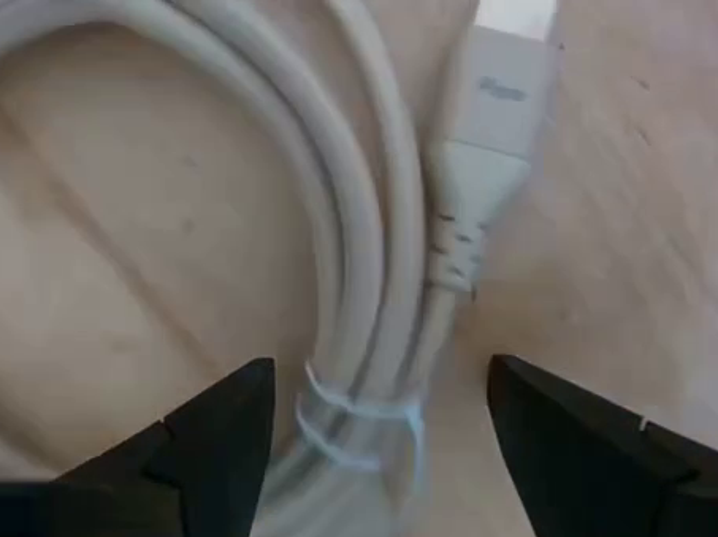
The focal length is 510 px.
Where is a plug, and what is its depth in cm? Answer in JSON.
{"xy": [492, 116], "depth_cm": 9.8}
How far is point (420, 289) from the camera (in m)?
0.102
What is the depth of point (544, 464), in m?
0.082
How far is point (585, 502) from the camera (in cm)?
7.2
